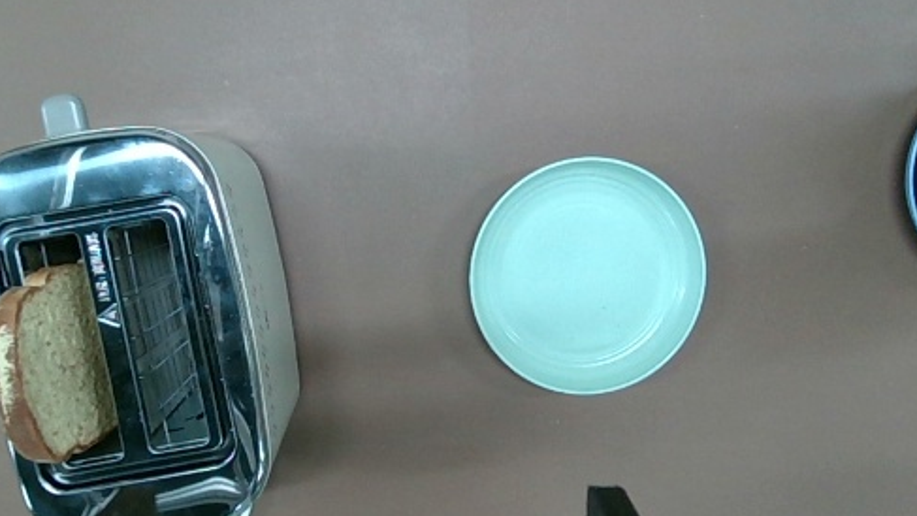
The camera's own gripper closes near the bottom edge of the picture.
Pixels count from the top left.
How far in front of the tool tip does the toaster at pixel (160, 209) sit along the gripper's pointing direction, ignoring sideways offset, in centimeters? Round it.

26 cm

In this wrist-cam shot, is the toaster at pixel (160, 209) on the left or the right side of the fingers?

Left

Left/right offset of the bread slice at pixel (44, 332) with respect to the end effector, in centimeters? Round it.

Left 20 cm

From the tips of the fingers, how far forward along the approach axis is the bread slice at pixel (44, 332), in centimeters? Round it.

24 cm

by how far is the toaster at pixel (160, 209) above or below the gripper axis in the wrist cam image
(in centimeters) Round it.

Up 5 cm

